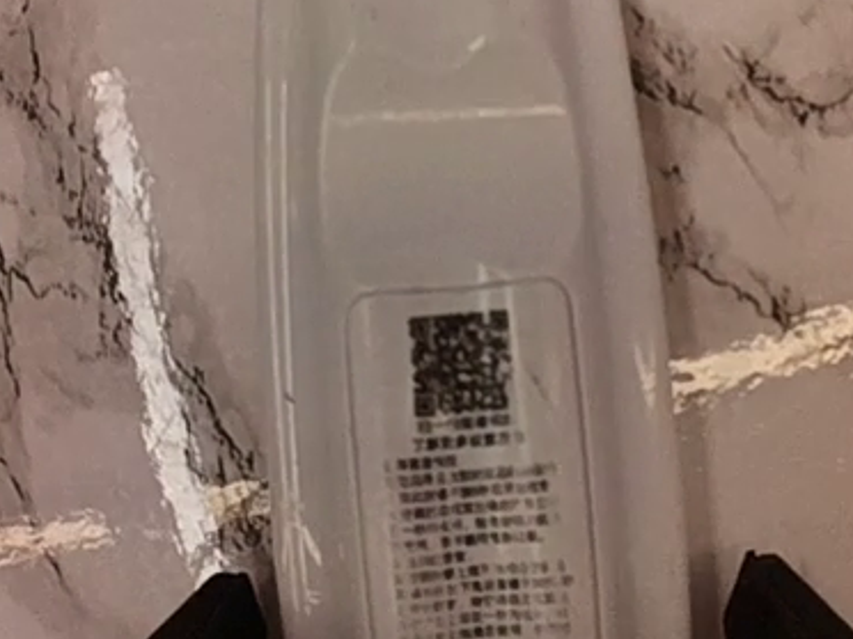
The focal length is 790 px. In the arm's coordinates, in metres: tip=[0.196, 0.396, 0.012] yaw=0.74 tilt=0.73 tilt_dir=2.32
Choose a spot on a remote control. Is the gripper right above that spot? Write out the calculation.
Remote control: at (464, 356)
Where the gripper would land: (497, 606)
Gap right in the picture ~ -0.004 m
Gap up in the picture ~ 0.032 m
Picture right, in the arm's axes = (cos(yaw), sin(yaw)) = (cos(0.74), sin(0.74)) = (0.738, 0.674)
Picture up, in the arm's axes = (-sin(yaw), cos(yaw)) = (-0.674, 0.738)
Move = gap right * picture right + gap up * picture up = -0.004 * (0.738, 0.674) + 0.032 * (-0.674, 0.738) = (-0.025, 0.021) m
New position = tip + move = (0.196, 0.396) + (-0.025, 0.021) = (0.171, 0.417) m
Distance to move = sqrt((-0.025)**2 + 0.021**2) = 0.033 m
Lined up (within 0.02 m)? 0.033 >= 0.02, so no
